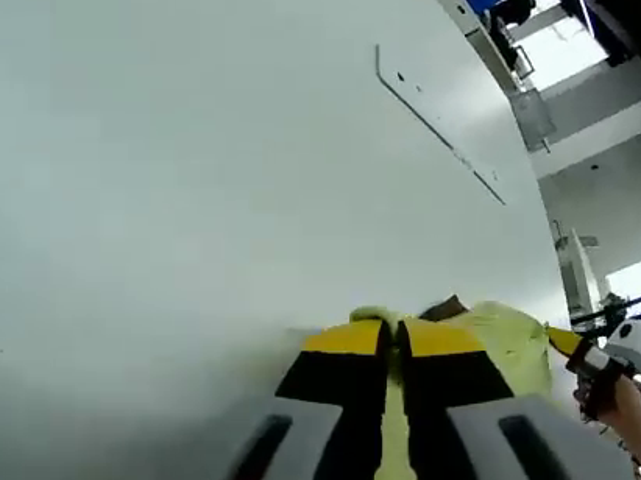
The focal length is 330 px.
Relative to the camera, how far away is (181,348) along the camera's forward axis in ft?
0.31

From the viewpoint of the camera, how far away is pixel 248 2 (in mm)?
155

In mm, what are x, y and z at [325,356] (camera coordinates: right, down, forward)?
(0, 35, 94)

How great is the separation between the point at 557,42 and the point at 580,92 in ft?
6.00

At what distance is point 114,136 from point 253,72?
82mm

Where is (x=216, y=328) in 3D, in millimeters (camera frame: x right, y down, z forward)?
(-36, 31, 106)

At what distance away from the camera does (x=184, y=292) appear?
0.10 meters

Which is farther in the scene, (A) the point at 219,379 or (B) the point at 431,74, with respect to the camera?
(B) the point at 431,74

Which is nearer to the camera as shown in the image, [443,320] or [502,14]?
[443,320]

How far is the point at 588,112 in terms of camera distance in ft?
9.40

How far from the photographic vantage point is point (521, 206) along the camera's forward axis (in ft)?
1.63

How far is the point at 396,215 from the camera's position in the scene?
0.20 metres

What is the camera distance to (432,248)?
0.22 metres

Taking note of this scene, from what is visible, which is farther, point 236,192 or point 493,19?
point 493,19

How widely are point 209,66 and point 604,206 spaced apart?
526.0 centimetres

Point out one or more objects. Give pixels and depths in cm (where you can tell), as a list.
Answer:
- white table [141, 127]: 10.2 cm
- yellow garment [499, 329]
- strip [417, 111]: 27.3 cm

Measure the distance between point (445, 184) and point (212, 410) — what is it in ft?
0.84

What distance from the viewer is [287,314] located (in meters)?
0.13
